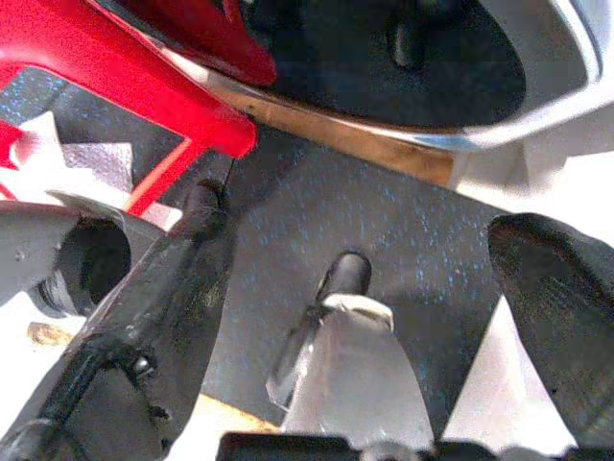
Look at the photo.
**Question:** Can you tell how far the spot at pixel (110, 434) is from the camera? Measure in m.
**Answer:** Depth: 0.063m.

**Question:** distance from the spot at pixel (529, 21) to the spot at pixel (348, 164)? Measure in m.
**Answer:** roughly 0.452m

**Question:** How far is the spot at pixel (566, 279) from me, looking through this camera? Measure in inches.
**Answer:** 2.8in or so.

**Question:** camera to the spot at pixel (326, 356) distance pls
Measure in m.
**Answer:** About 0.200m.

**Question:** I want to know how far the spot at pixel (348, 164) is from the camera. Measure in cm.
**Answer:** It's roughly 62.2cm from the lens.

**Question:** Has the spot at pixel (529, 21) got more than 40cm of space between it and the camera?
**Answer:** no

